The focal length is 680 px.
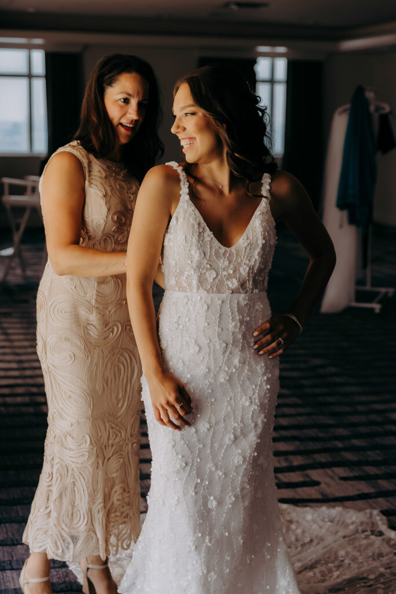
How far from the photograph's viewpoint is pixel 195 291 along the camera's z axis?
174cm

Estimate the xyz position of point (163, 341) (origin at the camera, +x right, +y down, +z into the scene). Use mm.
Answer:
(-89, 115, 1772)

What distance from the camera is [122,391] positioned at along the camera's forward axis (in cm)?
215

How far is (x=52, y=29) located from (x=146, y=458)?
36.5 feet

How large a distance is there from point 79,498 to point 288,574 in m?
0.66

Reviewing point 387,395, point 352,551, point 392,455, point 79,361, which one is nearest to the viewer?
point 79,361

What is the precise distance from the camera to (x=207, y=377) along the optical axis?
5.75 ft

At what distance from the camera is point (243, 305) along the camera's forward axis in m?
1.76

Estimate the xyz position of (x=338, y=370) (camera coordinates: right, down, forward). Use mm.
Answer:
(1032, 544, 5020)

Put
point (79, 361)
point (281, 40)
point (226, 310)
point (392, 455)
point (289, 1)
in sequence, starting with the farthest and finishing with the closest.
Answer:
point (281, 40), point (289, 1), point (392, 455), point (79, 361), point (226, 310)

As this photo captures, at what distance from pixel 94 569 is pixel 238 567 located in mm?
593

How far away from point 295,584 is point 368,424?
7.08 feet

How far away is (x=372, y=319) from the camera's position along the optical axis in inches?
255

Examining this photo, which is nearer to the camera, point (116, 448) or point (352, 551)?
point (116, 448)

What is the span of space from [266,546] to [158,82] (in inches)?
59.4

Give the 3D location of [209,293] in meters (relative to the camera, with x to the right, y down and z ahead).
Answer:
(0.03, -0.01, 1.74)

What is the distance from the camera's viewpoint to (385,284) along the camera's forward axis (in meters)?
8.07

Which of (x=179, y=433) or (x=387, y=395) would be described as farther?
(x=387, y=395)

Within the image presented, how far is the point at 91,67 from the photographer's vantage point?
43.5 feet

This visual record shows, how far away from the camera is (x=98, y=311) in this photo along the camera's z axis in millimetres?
2090

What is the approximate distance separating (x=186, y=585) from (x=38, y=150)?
12.7 meters

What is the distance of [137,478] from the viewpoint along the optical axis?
224 centimetres

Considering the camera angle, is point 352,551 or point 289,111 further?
point 289,111
